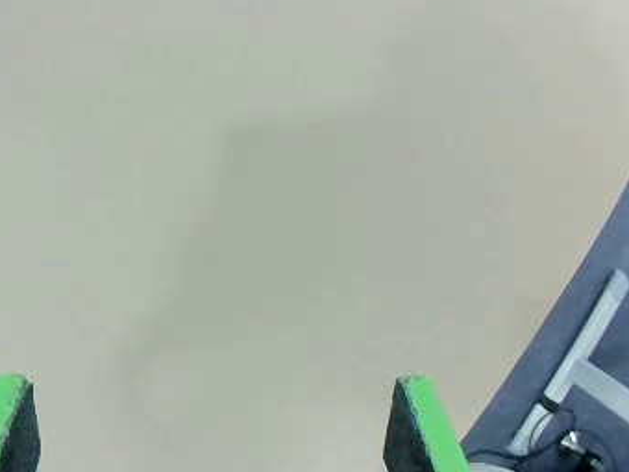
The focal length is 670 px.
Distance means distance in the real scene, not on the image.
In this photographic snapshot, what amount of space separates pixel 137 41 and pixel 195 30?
0.028 meters

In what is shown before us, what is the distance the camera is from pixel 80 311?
0.313 meters

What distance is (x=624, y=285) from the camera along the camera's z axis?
1451 mm

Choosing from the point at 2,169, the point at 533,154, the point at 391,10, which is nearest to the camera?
the point at 2,169

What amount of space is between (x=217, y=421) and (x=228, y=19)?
20.7 cm

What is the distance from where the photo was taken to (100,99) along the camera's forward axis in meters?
0.295

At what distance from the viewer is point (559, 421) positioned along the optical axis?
1498mm

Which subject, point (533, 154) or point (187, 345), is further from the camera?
point (533, 154)

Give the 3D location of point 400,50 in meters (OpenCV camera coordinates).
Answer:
(0.045, -0.094, 0.332)

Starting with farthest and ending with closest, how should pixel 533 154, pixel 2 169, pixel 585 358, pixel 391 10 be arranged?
pixel 585 358, pixel 533 154, pixel 391 10, pixel 2 169

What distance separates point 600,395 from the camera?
135.4cm

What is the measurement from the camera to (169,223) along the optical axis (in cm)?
31.7

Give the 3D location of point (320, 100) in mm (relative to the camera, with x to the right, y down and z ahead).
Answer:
(4, -66, 326)

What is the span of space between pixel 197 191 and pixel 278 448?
15.1cm

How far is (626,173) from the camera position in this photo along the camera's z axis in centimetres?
39.2

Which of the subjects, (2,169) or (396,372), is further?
(396,372)

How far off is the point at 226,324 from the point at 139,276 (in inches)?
2.01

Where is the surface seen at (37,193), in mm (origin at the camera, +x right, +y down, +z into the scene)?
(-129, -20, 296)

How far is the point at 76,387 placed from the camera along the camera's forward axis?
0.321 m

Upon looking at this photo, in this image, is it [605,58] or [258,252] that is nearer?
[258,252]

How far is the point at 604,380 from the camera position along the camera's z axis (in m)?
1.367

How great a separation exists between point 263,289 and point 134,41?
0.138 meters

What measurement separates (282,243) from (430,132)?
97 millimetres
